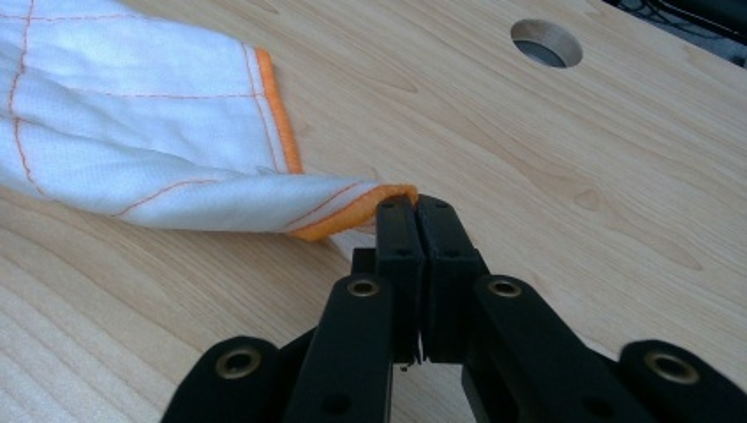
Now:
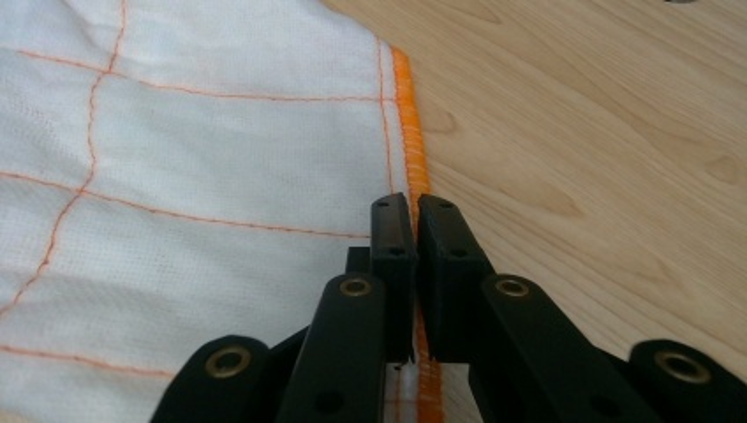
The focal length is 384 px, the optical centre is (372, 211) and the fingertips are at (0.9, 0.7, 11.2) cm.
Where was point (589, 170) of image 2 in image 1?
[481, 205]
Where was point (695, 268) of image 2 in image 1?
[560, 278]
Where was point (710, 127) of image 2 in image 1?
[580, 167]
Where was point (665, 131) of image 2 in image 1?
[544, 172]
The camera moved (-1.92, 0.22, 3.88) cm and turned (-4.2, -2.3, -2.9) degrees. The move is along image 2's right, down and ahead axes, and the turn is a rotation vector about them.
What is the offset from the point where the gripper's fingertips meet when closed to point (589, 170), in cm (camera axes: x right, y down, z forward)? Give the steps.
Same point in image 1: (481, 205)
Lens distortion: small
With the camera's turn undone = (481, 205) rotated by (4.2, 2.3, 2.9) degrees = (499, 183)
Disparity in x = 499 - 589 = -90 px
Pixels from centre = 499 - 372 = 127 px
Depth = (focal length * move right - pixels from centre * move ahead) / disparity = (384 * (-1.92) - 127 * 3.88) / (-90) = (-737.28 - 492.76) / (-90) = -1230.04 / (-90) = 13.7 cm
Right of the camera = (x - centre x) * depth / focal length = (589 - 372) * 13.7 / 384 = 7.7 cm
Down from the camera = (y - centre y) * depth / focal length = (170 - 211) * 13.7 / 384 = -1.5 cm
Offset = (right, down, depth) - fingertips = (7.7, -1.5, 13.7) - (0.9, 0.7, 11.2) = (6.8, -2.2, 2.5) cm
Would the fingertips close on that exact spot? no
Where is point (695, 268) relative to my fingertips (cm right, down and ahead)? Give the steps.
Same point in image 1: (560, 278)
Lens distortion: small
With the camera's turn undone = (560, 278) rotated by (4.2, 2.3, 2.9) degrees = (574, 260)
Disparity in x = 574 - 695 = -121 px
Pixels from centre = 574 - 372 = 202 px
Depth = (focal length * move right - pixels from centre * move ahead) / disparity = (384 * (-1.92) - 202 * 3.88) / (-121) = (-737.28 - 783.76) / (-121) = -1521.04 / (-121) = 12.6 cm
Right of the camera = (x - centre x) * depth / focal length = (695 - 372) * 12.6 / 384 = 10.6 cm
Down from the camera = (y - centre y) * depth / focal length = (268 - 211) * 12.6 / 384 = 1.9 cm
Offset = (right, down, depth) - fingertips = (10.6, 1.9, 12.6) - (0.9, 0.7, 11.2) = (9.7, 1.2, 1.4) cm
Would the fingertips close on that exact spot? no
